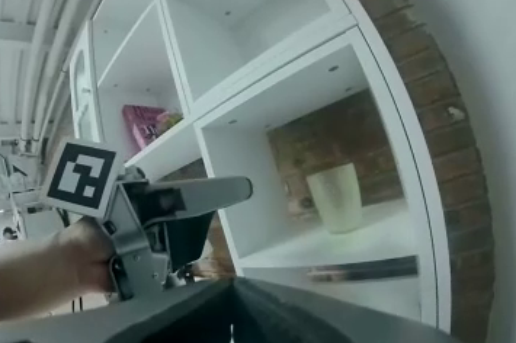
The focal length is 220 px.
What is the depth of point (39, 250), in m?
0.152
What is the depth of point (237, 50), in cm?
54.5
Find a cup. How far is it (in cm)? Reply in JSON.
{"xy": [336, 188], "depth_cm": 29.8}
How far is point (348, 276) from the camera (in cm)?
51.5
